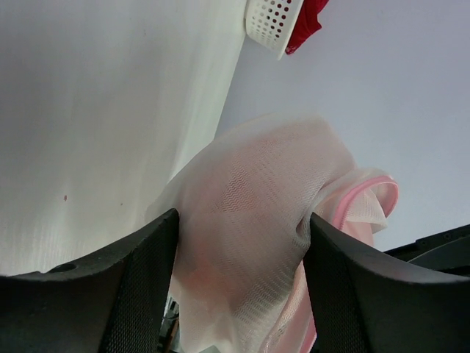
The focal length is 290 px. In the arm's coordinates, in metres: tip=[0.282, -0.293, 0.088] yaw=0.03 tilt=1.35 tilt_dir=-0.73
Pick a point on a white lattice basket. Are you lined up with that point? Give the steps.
White lattice basket: pixel (269, 18)
Spot straight below the gripper: (170, 194)
Error right in the image: about 0.279 m
Error up in the image: about -0.351 m, ignoring height (the point only appears above the landing spot because of the viewpoint)
Image right, in the arm's axes = (cos(yaw), sin(yaw)) = (cos(0.03), sin(0.03)) = (1.000, 0.030)
Image up, in the arm's axes = (-sin(yaw), cos(yaw)) = (-0.030, 1.000)
Move = error right * image right + error up * image up = 0.279 * (1.000, 0.030) + (-0.351) * (-0.030, 1.000) = (0.290, -0.343) m
New position = tip + move = (0.282, -0.293) + (0.290, -0.343) = (0.572, -0.636) m
Distance to move = sqrt(0.290^2 + (-0.343)^2) = 0.449 m
Lined up (within 0.02 m)? 0.449 >= 0.02, so no
